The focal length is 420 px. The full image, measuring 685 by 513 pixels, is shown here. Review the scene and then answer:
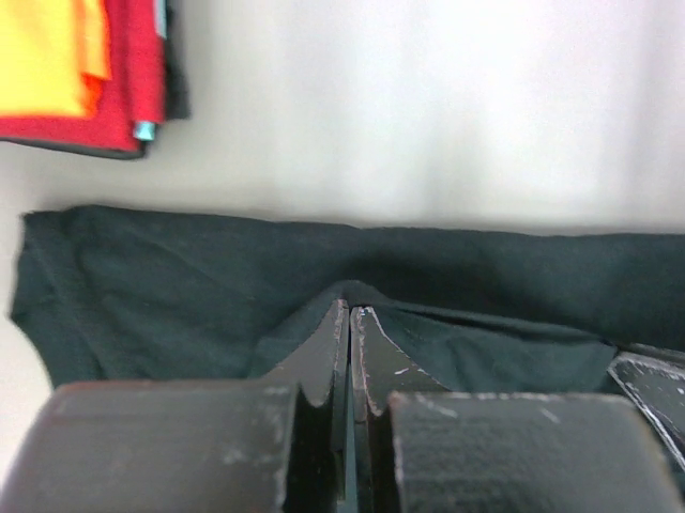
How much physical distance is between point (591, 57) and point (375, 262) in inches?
5.19

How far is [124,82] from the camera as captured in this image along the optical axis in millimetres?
152

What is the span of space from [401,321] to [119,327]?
133 mm

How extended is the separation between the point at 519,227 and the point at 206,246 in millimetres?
145

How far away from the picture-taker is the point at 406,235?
0.618 feet

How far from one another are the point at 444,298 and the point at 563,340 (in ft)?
0.19

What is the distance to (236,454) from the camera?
0.101 ft

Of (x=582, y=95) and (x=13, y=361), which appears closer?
(x=582, y=95)

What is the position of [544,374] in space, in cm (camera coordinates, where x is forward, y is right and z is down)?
(19.5, 9.2, 5.5)

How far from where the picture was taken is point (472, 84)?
18.5cm

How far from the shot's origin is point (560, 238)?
0.616 feet

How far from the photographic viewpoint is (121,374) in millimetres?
198

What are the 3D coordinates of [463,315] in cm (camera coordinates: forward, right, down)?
(18.9, 5.3, 2.7)

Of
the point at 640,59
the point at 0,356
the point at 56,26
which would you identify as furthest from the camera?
the point at 0,356

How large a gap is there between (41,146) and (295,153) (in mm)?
111

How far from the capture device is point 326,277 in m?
0.19

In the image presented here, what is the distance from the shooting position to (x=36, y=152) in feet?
0.63

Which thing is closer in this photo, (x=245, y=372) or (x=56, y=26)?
(x=56, y=26)

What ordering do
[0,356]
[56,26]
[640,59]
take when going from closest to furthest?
1. [56,26]
2. [640,59]
3. [0,356]

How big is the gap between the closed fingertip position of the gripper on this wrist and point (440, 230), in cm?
6.5

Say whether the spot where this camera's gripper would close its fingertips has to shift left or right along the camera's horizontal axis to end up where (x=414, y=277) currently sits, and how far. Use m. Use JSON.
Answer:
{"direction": "right", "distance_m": 0.030}

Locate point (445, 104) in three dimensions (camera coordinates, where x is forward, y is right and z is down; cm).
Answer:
(18.7, 4.4, -6.9)

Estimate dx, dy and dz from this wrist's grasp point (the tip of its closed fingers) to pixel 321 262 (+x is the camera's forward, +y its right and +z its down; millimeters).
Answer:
(40, -13, -17)

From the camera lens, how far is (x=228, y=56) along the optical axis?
18.4 centimetres

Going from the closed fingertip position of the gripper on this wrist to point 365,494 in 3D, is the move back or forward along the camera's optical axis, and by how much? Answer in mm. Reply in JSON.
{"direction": "back", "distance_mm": 82}

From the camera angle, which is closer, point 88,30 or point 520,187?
point 88,30

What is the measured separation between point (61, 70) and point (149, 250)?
0.261 feet
